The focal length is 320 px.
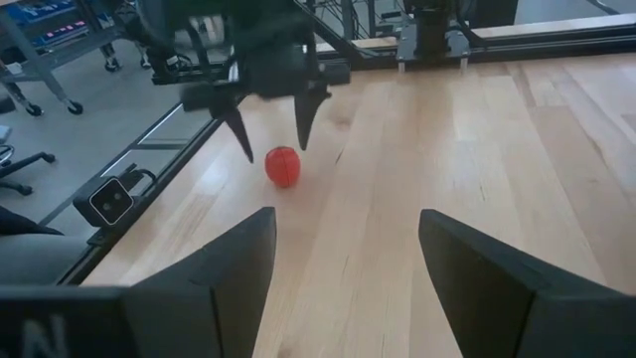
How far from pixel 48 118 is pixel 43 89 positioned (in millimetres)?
1019

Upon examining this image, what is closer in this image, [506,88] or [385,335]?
[385,335]

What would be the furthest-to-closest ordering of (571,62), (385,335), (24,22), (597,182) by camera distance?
(24,22), (571,62), (597,182), (385,335)

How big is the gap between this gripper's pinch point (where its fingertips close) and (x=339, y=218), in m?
0.234

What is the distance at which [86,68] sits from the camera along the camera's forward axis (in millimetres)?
4502

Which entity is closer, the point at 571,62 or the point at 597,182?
the point at 597,182

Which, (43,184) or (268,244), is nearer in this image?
(268,244)

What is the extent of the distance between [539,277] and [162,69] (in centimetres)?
85.4

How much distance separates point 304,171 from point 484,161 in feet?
0.703

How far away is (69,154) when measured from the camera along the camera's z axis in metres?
2.504

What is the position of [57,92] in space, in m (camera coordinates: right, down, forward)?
(-2.555, -0.833, 3.152)

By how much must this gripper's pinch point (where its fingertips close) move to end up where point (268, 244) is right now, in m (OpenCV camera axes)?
(-0.024, 0.001, -0.016)

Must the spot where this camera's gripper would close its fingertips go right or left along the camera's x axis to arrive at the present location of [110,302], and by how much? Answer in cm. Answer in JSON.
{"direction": "left", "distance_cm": 3.3}

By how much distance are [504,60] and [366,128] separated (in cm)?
30.4

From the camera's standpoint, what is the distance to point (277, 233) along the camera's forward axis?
13.41 inches

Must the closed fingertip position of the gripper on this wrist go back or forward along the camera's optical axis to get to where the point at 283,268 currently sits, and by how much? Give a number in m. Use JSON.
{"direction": "forward", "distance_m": 0.195}

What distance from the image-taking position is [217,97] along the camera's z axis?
0.317 meters

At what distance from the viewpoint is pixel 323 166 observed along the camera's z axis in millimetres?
418

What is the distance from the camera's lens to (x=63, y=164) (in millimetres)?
2386

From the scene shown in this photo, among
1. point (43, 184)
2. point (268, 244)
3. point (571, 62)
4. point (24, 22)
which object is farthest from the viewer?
point (24, 22)

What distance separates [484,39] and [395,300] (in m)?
0.547

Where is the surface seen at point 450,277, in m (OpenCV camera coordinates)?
(0.037, 0.027, 0.088)

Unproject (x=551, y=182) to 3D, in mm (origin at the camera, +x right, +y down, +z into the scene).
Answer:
(240, 5, 328)

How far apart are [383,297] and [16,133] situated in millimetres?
4034

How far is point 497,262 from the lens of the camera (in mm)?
70

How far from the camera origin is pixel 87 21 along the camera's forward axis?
3562 millimetres

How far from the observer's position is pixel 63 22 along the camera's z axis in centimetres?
344.9
